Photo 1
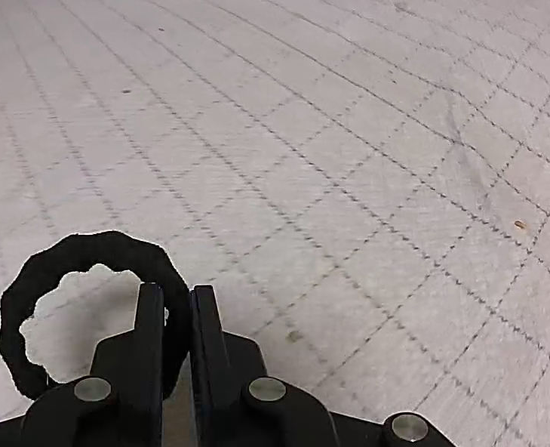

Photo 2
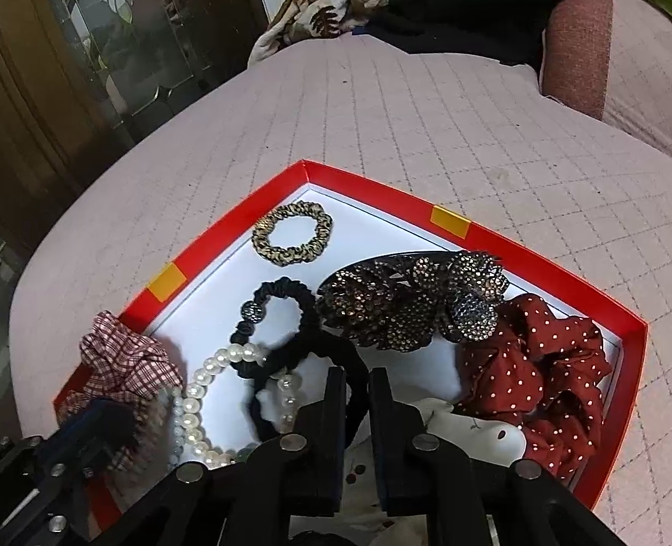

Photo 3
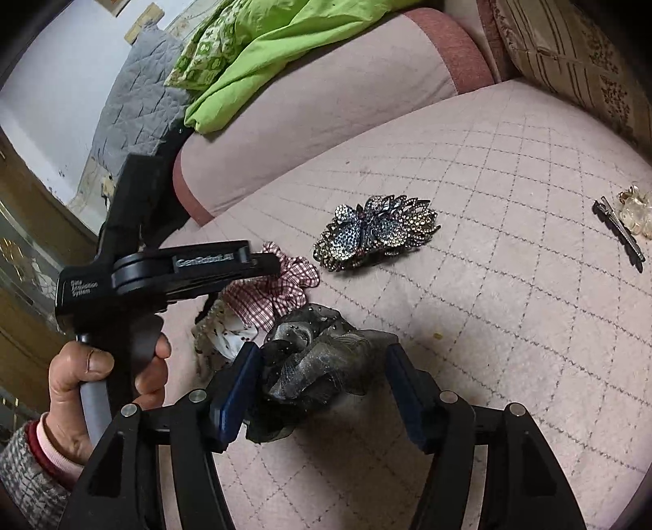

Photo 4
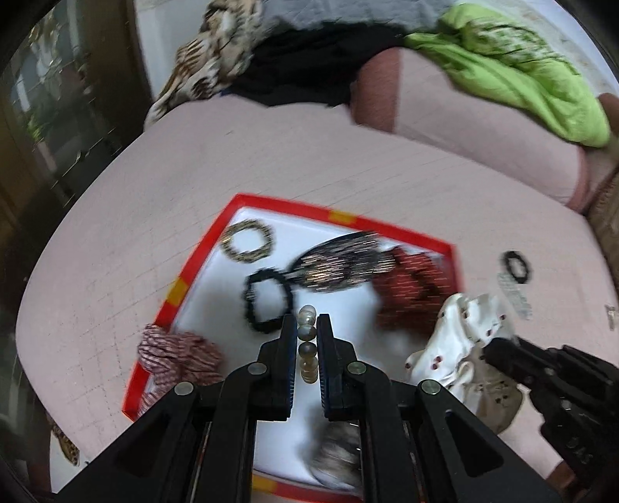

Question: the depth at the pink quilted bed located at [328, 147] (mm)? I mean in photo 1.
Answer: Approx. 254 millimetres.

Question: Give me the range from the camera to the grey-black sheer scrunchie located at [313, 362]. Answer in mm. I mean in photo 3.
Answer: Approx. 99 millimetres.

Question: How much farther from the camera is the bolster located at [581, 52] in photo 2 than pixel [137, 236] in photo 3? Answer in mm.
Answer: 165 millimetres.

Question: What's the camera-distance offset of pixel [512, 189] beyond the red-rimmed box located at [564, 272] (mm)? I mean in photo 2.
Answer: Approx. 86 millimetres.

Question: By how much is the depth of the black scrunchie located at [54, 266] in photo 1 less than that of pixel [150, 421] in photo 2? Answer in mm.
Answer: 26 millimetres.

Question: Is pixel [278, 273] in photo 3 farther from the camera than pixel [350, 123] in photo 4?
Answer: No.

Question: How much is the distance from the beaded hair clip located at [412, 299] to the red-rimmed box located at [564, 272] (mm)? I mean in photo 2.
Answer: Approx. 94 millimetres.

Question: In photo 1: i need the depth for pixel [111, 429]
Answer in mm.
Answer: Approx. 70 millimetres.

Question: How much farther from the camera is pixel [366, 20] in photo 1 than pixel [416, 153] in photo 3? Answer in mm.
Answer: 89 millimetres.

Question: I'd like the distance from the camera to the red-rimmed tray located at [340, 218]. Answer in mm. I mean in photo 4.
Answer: Approx. 260 millimetres.

